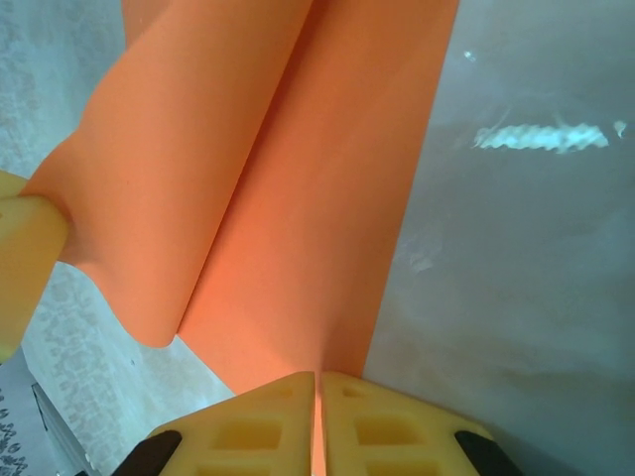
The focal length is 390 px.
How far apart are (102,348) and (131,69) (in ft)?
0.655

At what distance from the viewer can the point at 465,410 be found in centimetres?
7.0

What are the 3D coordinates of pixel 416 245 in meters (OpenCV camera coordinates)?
(0.017, 0.001, 0.068)

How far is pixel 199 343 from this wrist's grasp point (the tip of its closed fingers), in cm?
6.0

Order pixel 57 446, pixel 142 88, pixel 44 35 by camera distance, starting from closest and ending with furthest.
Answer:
pixel 142 88 < pixel 44 35 < pixel 57 446

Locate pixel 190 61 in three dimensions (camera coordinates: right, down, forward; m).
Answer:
(-0.024, -0.034, 0.074)

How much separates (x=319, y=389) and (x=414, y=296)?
3.4 centimetres

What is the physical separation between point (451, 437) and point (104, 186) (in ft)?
0.299

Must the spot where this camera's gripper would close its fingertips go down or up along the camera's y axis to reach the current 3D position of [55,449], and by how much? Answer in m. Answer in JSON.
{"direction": "down", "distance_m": 0.267}

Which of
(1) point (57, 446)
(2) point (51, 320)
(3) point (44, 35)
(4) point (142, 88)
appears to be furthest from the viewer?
(1) point (57, 446)

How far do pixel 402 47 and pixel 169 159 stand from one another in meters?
0.054

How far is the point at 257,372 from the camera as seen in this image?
0.376 feet

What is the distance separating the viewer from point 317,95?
0.075 m

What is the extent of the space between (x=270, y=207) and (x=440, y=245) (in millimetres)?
43

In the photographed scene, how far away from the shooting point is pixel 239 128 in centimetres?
8.4

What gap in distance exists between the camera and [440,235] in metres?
0.065

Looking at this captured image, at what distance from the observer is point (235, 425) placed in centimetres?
6.9

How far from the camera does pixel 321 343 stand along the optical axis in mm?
92

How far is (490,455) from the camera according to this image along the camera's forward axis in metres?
0.057

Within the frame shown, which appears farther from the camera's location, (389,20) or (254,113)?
(254,113)

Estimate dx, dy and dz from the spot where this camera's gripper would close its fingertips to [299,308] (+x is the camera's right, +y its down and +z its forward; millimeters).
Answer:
(-5, -19, 1)

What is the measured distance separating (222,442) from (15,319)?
0.057 meters

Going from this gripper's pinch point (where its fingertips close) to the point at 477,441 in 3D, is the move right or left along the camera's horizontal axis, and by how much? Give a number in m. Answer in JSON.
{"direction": "right", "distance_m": 0.024}

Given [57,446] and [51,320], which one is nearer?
[51,320]

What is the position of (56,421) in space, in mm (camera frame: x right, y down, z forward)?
(-337, 232, 497)

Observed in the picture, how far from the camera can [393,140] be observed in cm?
6.6

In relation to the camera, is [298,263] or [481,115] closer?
[481,115]
